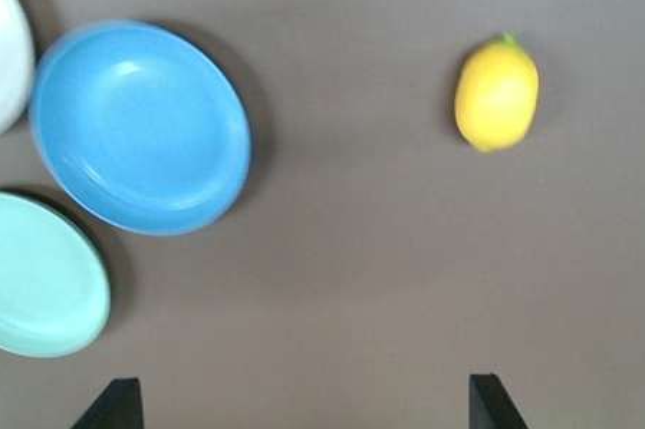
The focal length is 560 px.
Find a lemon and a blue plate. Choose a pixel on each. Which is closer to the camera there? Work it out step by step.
Lemon: at (499, 82), depth ~ 41.6 cm
Blue plate: at (137, 121), depth ~ 51.2 cm
Depths: 41.6 < 51.2
Answer: lemon
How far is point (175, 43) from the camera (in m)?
0.469
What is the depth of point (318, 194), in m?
0.530
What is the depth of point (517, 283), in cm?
54.6
